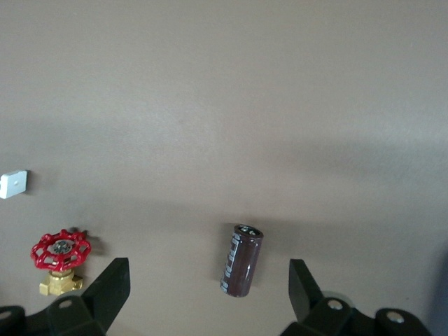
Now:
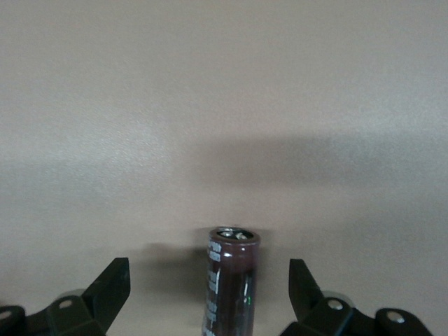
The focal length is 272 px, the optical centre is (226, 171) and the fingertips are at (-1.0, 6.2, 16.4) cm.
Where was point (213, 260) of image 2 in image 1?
[233, 243]
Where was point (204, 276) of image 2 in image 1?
[226, 251]
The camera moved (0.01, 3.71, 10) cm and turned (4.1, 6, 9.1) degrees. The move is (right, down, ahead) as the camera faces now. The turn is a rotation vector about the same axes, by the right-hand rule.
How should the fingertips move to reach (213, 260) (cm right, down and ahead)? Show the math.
In image 1: (233, 243)
Lens distortion: small
With the camera's turn undone = (233, 243) rotated by (-4.1, -6, -9.1) degrees = (218, 264)
Disparity in x = 218 - 213 = 5 px, too small to triangulate
Depth by eye ≈ 14.5 cm
Right of the camera = (x - centre x) × depth / focal length = (213 - 226) × 14.5 / 272 = -0.7 cm
Down from the camera = (y - centre y) × depth / focal length = (260 - 171) × 14.5 / 272 = 4.7 cm
Offset = (right, down, depth) - fingertips = (-0.7, 4.7, 14.5) - (-1.0, 6.2, 16.4) = (0.3, -1.5, -1.9) cm
Between the fingers? maybe
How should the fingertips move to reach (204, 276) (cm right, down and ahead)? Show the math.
In image 1: (226, 251)
Lens distortion: small
With the camera's turn undone = (226, 251) rotated by (-4.1, -6, -9.1) degrees = (212, 274)
Disparity in x = 212 - 204 = 8 px, too small to triangulate
Depth by eye ≈ 17.1 cm
Right of the camera = (x - centre x) × depth / focal length = (204 - 226) × 17.1 / 272 = -1.4 cm
Down from the camera = (y - centre y) × depth / focal length = (276 - 171) × 17.1 / 272 = 6.6 cm
Offset = (right, down, depth) - fingertips = (-1.4, 6.6, 17.1) - (-1.0, 6.2, 16.4) = (-0.4, 0.4, 0.7) cm
Between the fingers? maybe
